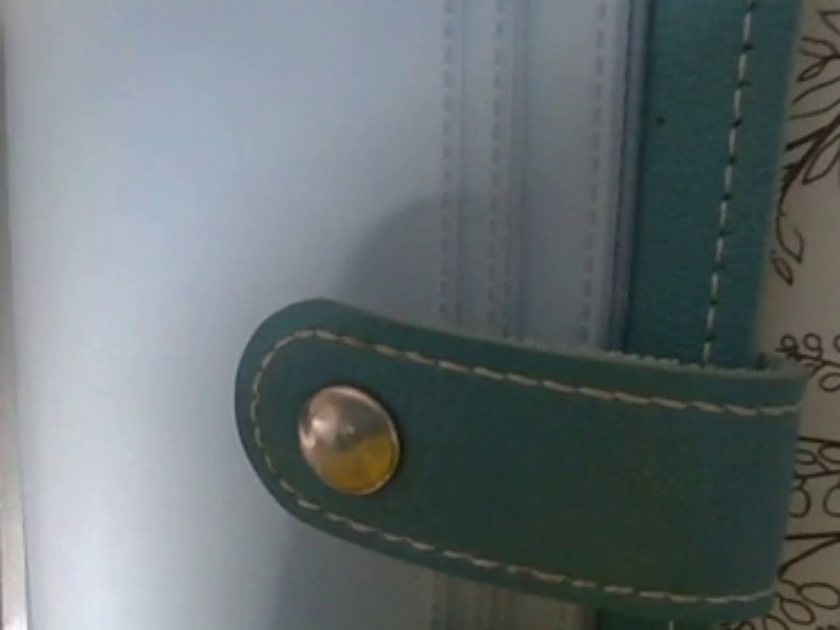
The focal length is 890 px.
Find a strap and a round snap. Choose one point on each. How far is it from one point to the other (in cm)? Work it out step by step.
Strap: pixel (597, 479), depth ~ 7.2 cm
Round snap: pixel (346, 427), depth ~ 7.8 cm
Difference across the image ~ 2.1 cm
Depth difference = 7.8 - 7.2 = 0.6 cm
Distance = sqrt(difference across the image**2 + depth difference**2) = sqrt(2.1**2 + 0.6**2) = 2.2 cm
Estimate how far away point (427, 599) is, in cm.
8.9
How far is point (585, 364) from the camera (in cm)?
7.0
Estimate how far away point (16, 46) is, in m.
0.101
